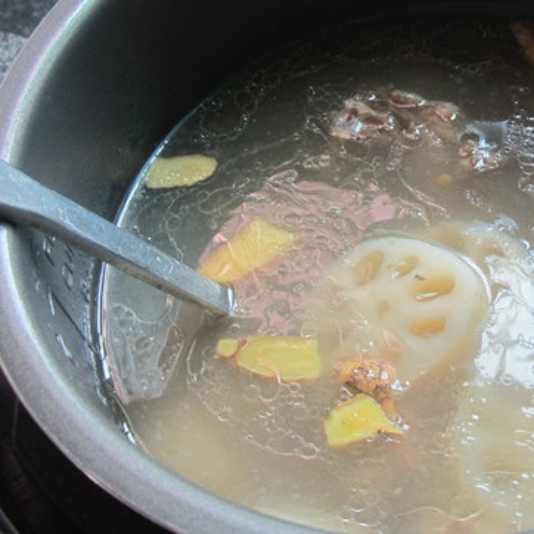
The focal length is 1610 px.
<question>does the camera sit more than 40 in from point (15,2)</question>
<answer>no</answer>
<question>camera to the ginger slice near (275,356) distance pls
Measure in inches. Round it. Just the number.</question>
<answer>19</answer>
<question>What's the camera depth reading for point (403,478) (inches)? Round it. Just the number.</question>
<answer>18</answer>
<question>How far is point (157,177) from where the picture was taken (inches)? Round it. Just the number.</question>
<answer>21</answer>
